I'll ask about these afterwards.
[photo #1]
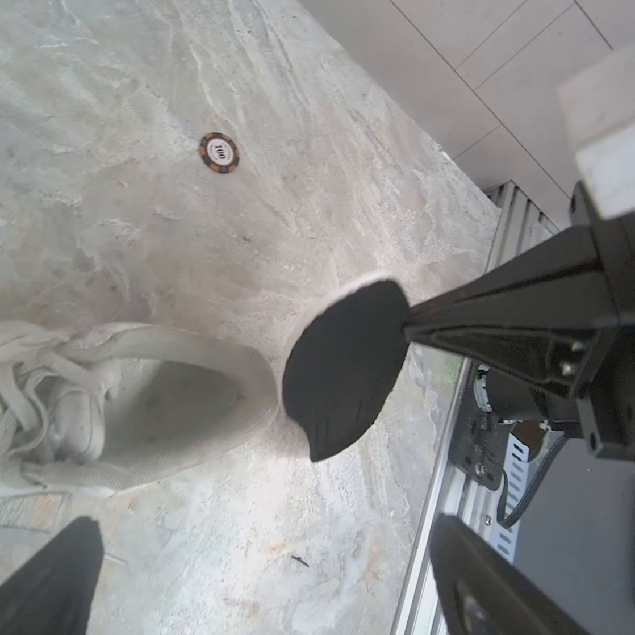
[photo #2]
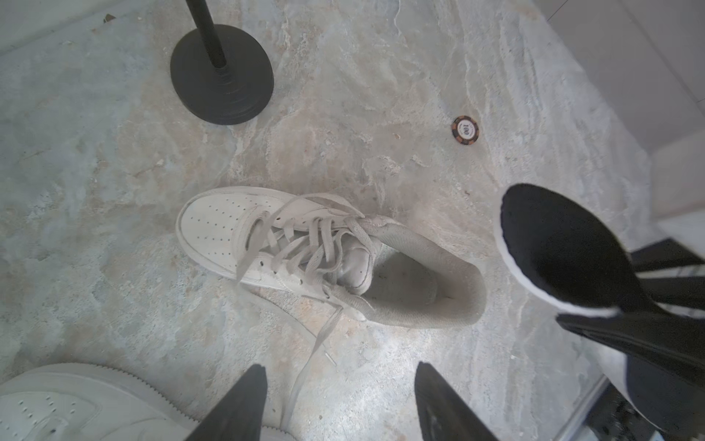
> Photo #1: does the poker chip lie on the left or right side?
Left.
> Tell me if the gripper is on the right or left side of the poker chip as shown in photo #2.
Left.
